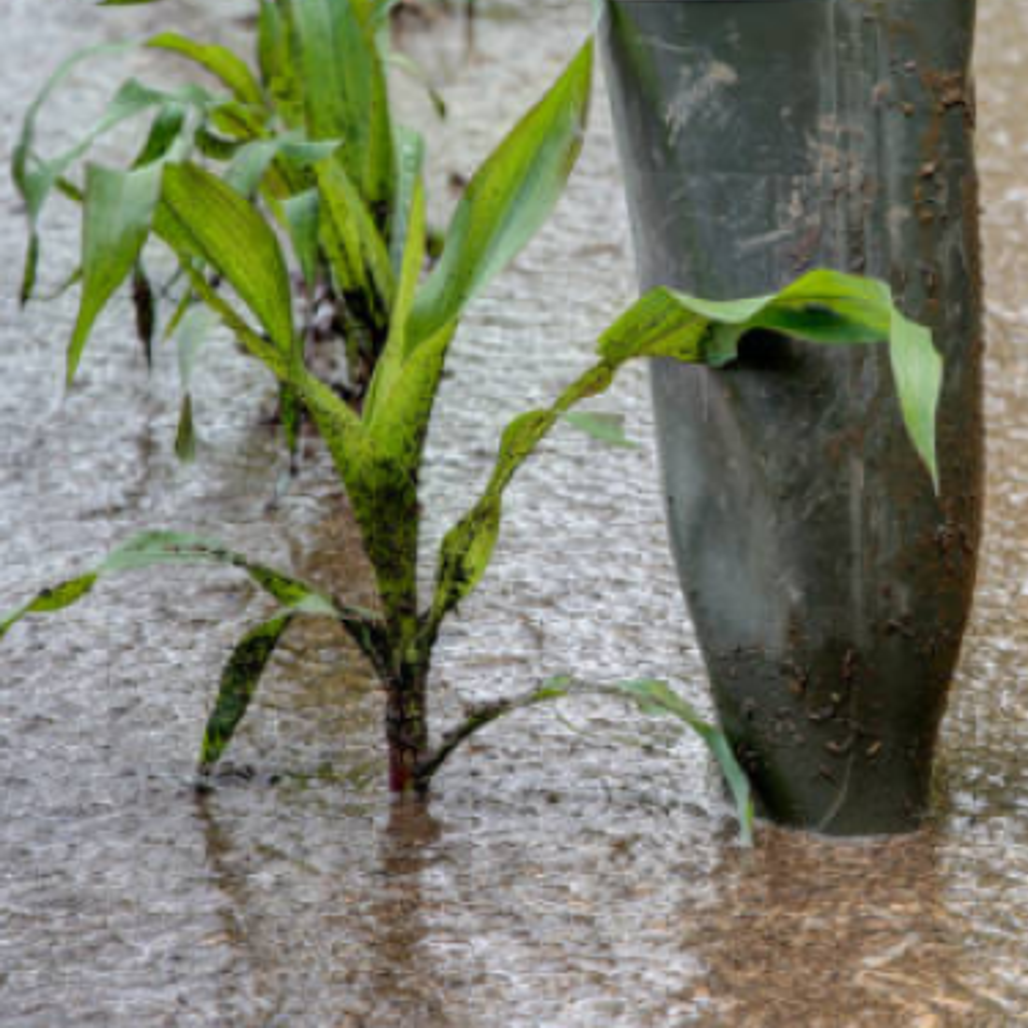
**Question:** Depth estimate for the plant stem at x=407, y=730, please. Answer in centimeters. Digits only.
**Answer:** 135

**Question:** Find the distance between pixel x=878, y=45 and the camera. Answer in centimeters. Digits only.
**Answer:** 126

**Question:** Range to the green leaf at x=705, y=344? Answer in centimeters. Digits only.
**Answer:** 127

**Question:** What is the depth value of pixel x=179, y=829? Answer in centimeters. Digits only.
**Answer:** 132

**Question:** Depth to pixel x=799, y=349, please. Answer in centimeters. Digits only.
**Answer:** 128

